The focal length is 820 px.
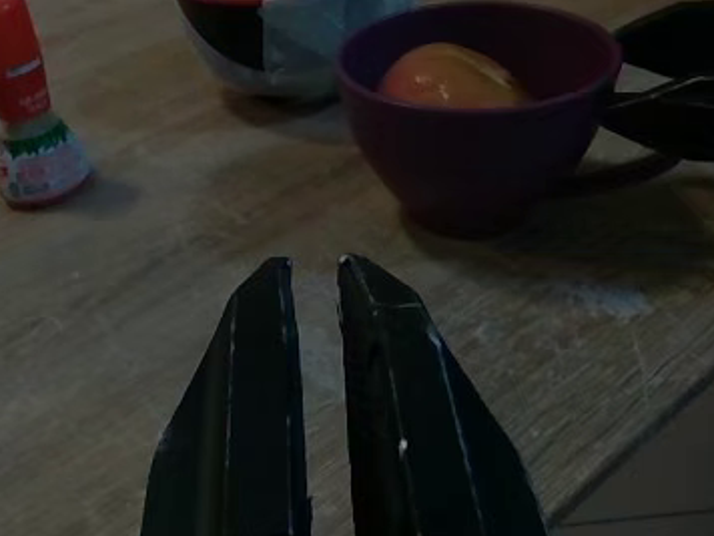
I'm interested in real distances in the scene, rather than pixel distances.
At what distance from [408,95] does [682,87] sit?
0.303 feet

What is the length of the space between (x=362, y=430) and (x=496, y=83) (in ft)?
0.762

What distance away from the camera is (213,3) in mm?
354

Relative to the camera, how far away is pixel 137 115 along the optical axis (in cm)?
41.5

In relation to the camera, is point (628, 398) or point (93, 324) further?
point (93, 324)

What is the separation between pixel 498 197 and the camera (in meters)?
0.286

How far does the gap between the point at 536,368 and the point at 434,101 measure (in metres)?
0.099

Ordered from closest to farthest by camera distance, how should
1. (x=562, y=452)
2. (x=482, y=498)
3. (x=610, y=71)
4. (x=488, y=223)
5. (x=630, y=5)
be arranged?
(x=482, y=498) → (x=562, y=452) → (x=610, y=71) → (x=488, y=223) → (x=630, y=5)

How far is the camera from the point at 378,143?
283 mm

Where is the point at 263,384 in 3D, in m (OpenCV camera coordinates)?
(-0.009, 0.011, 0.080)

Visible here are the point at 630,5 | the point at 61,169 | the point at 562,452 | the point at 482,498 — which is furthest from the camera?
the point at 630,5

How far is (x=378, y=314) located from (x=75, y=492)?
0.567 feet

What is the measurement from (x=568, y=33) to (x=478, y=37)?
0.036 meters

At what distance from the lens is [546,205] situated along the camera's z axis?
329 millimetres

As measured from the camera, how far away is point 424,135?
0.878 ft

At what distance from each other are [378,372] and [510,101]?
228 millimetres

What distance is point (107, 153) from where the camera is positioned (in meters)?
0.385

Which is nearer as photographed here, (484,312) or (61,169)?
(484,312)

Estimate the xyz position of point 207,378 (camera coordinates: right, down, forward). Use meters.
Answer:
(-0.016, 0.011, 0.084)

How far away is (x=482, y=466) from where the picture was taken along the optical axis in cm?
7.5

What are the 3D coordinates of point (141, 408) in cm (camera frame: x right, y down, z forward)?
(-6.8, 4.4, 25.4)

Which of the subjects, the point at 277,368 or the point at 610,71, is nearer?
the point at 277,368

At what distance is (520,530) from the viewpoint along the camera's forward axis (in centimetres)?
7.0
